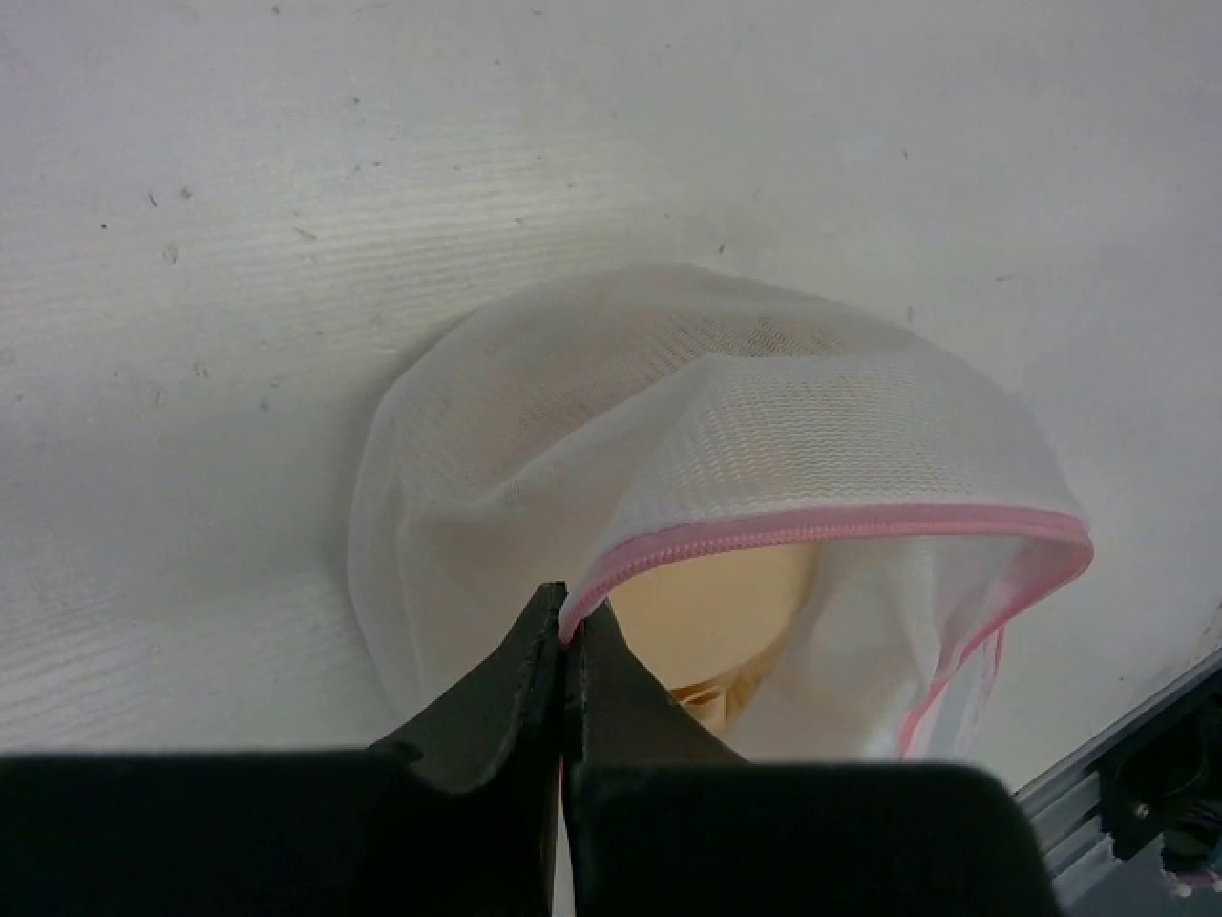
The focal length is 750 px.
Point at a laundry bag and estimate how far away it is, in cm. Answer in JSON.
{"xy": [812, 511], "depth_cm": 11.9}
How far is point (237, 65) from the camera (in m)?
0.194
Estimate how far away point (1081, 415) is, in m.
0.384
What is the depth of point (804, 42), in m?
0.276
